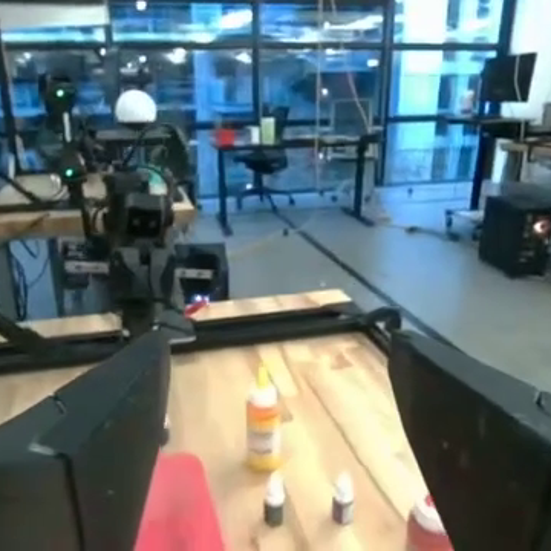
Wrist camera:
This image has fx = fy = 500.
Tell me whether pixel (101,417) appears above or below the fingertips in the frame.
below

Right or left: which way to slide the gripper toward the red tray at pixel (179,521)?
left

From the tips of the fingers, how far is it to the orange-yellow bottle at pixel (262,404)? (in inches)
16.3

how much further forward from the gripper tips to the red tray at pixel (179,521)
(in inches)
10.3

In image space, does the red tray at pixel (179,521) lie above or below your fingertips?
below

